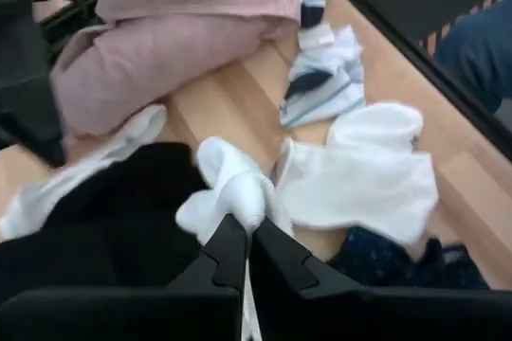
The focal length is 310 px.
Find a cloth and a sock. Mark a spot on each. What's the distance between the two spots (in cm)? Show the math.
Cloth: pixel (38, 197), depth ≈ 30.8 cm
Sock: pixel (324, 94), depth ≈ 29.9 cm
Difference across the image ≈ 30.4 cm
Depth difference = 30.8 − 29.9 = 0.9 cm
Distance = √(difference across the image² + depth difference²) = √(30.4² + 0.9²) = 30.4 cm
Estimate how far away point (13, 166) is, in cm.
36.1
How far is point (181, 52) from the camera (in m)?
0.291
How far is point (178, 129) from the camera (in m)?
0.338
